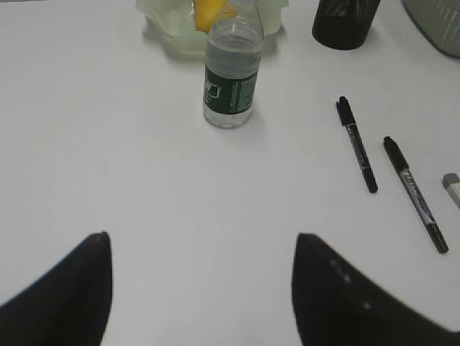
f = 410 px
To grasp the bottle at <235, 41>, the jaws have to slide right.
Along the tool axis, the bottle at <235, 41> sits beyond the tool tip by 31.7 centimetres.
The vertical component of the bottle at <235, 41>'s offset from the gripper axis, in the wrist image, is 3.2 centimetres up.
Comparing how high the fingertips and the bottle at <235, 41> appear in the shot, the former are lower.
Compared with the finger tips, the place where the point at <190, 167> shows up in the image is higher.
